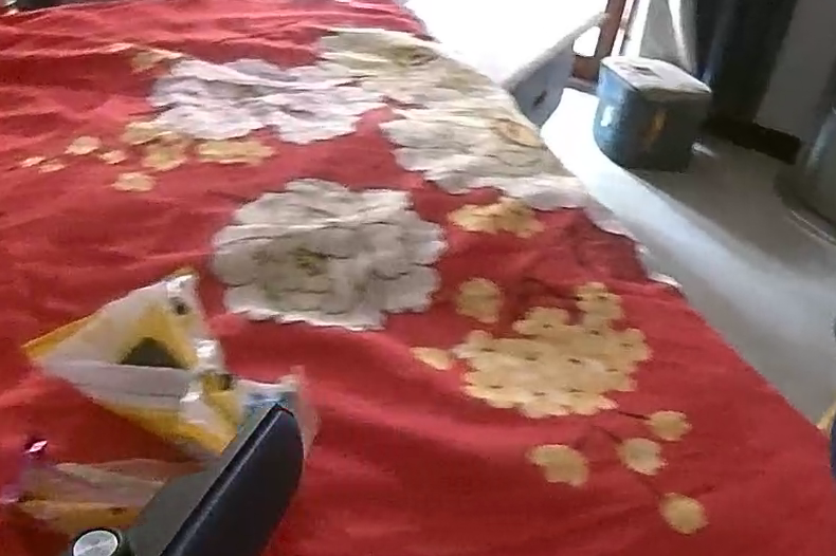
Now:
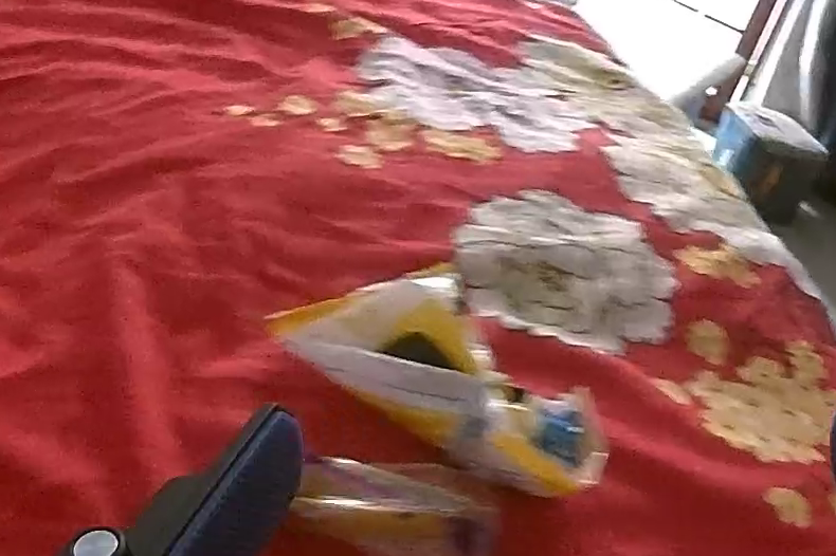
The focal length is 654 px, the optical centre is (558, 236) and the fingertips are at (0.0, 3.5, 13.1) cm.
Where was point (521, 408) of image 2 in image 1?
[228, 394]
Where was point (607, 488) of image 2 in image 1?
[342, 467]
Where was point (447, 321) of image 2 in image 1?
[169, 322]
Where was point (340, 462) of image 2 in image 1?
[66, 466]
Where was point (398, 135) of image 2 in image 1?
[175, 154]
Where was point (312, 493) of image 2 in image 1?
[42, 496]
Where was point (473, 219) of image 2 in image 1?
[236, 220]
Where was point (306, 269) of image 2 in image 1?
[78, 296]
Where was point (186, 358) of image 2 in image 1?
out of view
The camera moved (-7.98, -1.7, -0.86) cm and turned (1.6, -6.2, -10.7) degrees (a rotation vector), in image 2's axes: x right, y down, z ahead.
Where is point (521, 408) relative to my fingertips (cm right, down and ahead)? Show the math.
Match in image 1: (228, 394)
Lens distortion: too large to triangulate
Depth ≈ 19.8 cm
Right of the camera ≈ -1.1 cm
Down from the camera ≈ 5.4 cm
Offset = (right, down, depth) − fingertips = (-1.1, 5.4, 19.8) − (0.0, 3.5, 13.1) = (-1.1, 1.9, 6.7) cm
Between the fingers? no
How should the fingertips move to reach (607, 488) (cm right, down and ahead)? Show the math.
Match in image 1: (342, 467)
Lens distortion: too large to triangulate
Depth ≈ 21.3 cm
Right of the camera ≈ 1.7 cm
Down from the camera ≈ 8.7 cm
Offset = (right, down, depth) − fingertips = (1.7, 8.7, 21.3) − (0.0, 3.5, 13.1) = (1.7, 5.2, 8.2) cm
Between the fingers? no
